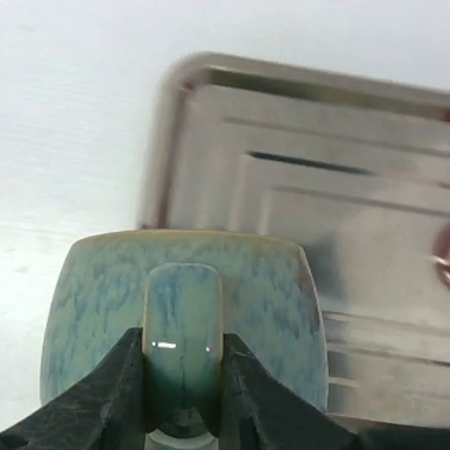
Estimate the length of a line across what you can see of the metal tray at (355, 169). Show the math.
Real span ≈ 23.9 cm
Edge pixels: (361, 417), (416, 89)
Span in pixels = √((416 - 361)² + (417 - 89)²) = 333 px
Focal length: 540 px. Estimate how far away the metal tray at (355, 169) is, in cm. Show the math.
Distance = focal length × real span / span in pixels = 540 × 23.9 / 333 = 38.8 cm
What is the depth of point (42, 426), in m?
0.083
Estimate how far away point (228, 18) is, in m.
0.398
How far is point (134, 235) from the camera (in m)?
0.167
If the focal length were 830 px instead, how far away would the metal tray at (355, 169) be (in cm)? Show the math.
Distance = focal length × real span / span in pixels = 830 × 23.9 / 333 = 59.6 cm
